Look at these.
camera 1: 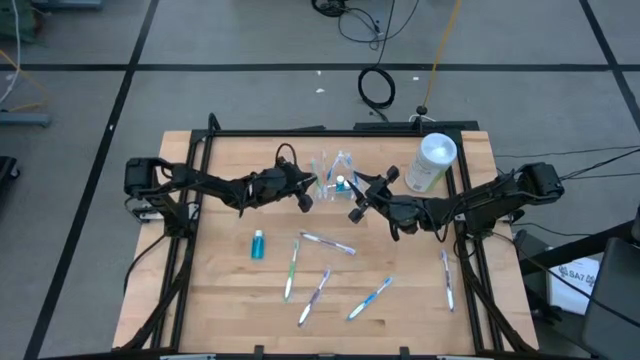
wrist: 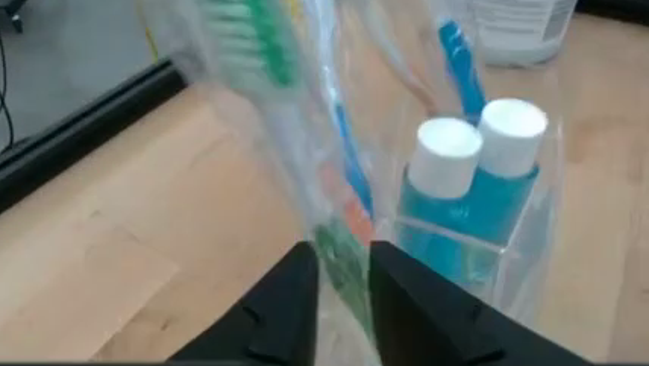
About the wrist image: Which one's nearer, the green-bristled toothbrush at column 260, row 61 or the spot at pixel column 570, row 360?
The spot at pixel column 570, row 360.
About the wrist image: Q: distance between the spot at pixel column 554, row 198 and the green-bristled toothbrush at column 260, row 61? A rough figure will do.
Around 23cm.
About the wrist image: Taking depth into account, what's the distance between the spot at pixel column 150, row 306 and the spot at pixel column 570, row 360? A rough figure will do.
Around 20cm.
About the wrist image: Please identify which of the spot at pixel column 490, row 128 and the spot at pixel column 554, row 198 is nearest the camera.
The spot at pixel column 490, row 128.
